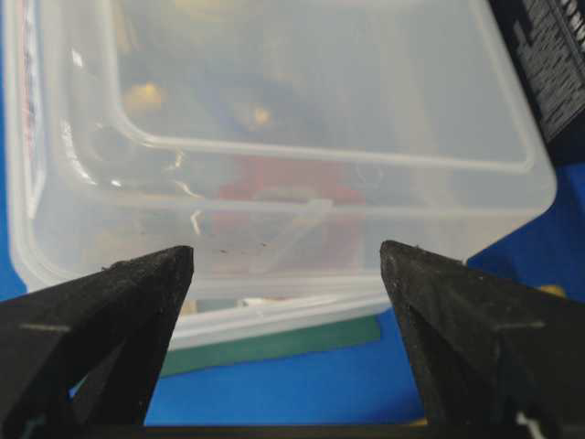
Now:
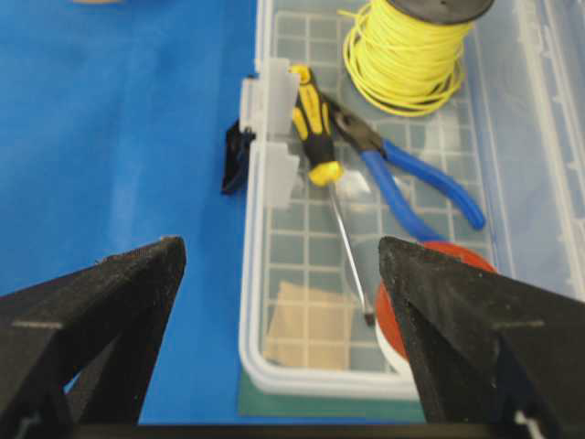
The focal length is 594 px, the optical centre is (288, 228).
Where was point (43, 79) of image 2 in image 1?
out of view
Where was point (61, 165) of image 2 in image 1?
out of view
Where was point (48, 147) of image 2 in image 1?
out of view
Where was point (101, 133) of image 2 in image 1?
out of view
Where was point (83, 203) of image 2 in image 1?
out of view
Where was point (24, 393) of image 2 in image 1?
on the gripper
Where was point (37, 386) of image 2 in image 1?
on the gripper
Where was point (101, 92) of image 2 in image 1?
out of view
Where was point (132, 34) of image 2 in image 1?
out of view
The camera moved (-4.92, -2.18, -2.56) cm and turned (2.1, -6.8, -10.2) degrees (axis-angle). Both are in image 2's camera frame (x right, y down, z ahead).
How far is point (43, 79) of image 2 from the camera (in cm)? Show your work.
Match in image 1: out of view, so can't triangulate
Depth ≈ 44.1 cm
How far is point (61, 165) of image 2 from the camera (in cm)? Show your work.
Match in image 1: out of view, so can't triangulate
Depth ≈ 41.1 cm
